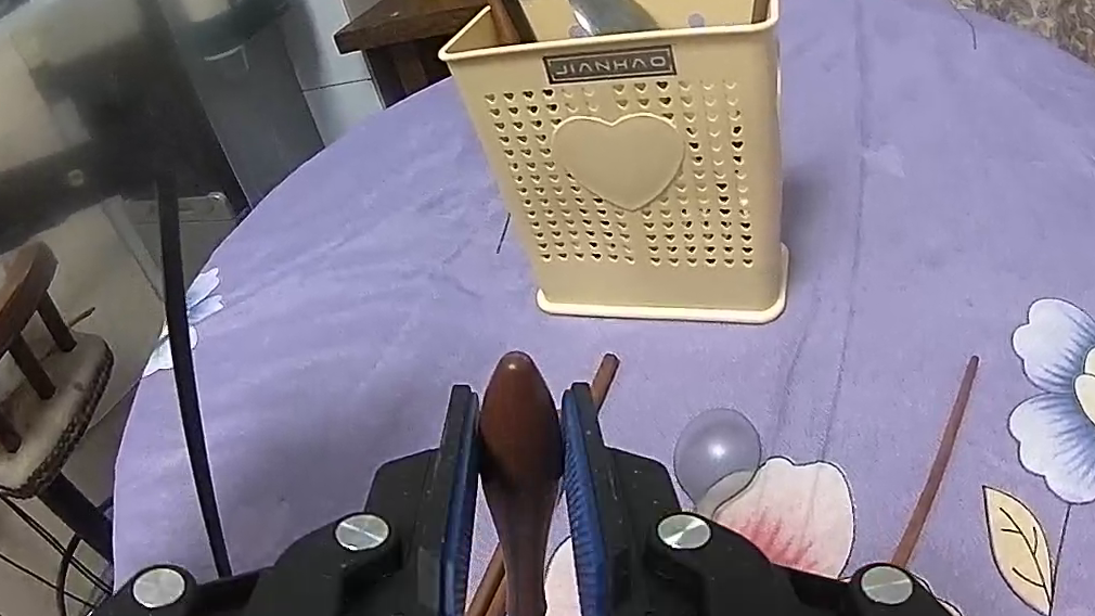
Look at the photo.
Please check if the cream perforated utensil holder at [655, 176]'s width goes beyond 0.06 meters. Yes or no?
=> Yes
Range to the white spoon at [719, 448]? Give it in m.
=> Somewhere near 0.244 meters.
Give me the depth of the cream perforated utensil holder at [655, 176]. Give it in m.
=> Approximately 0.280 meters.
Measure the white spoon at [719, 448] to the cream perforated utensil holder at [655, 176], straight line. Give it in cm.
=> Around 11.6 centimeters.
